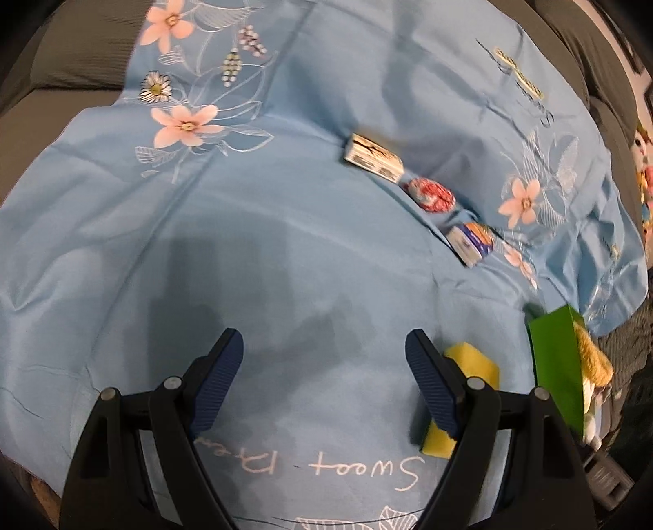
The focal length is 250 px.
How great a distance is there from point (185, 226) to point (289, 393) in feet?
0.459

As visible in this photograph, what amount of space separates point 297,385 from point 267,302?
58mm

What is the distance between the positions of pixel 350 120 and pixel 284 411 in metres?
0.316

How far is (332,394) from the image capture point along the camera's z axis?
0.483ft

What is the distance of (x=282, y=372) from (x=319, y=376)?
24 mm

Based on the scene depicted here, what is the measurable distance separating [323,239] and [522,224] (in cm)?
34.2

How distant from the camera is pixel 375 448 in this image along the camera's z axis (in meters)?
0.135

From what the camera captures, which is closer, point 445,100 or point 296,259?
point 296,259

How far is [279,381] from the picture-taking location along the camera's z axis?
0.140 meters

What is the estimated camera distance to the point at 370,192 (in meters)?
0.275

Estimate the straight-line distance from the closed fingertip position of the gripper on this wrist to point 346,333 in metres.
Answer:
0.047

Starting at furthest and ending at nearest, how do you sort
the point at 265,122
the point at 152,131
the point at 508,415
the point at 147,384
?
the point at 265,122 → the point at 152,131 → the point at 147,384 → the point at 508,415

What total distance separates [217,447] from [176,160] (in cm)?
24.1

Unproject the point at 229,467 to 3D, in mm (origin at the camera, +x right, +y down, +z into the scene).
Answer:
(-56, 114, 101)

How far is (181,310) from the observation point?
0.137 m

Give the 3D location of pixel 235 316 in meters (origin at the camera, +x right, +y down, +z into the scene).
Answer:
(-0.058, 0.031, 0.150)

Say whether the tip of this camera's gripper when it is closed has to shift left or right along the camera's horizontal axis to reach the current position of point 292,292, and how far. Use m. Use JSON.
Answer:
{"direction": "left", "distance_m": 0.025}

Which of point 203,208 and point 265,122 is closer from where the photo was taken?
point 203,208

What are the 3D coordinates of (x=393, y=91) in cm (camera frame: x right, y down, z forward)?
(8.0, -21.3, 24.3)

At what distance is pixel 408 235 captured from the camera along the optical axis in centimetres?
25.8

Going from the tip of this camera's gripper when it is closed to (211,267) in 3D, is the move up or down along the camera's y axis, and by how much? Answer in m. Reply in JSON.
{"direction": "up", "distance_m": 0.035}

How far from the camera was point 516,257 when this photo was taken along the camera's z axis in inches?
14.09

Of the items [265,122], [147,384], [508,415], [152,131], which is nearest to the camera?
[508,415]

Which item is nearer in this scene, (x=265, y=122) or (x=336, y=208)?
(x=336, y=208)

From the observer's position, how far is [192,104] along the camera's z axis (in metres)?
0.259

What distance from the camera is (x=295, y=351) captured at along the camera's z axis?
15.4 cm

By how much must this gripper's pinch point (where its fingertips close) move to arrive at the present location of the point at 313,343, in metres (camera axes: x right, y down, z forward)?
(-0.009, 0.016, 0.030)
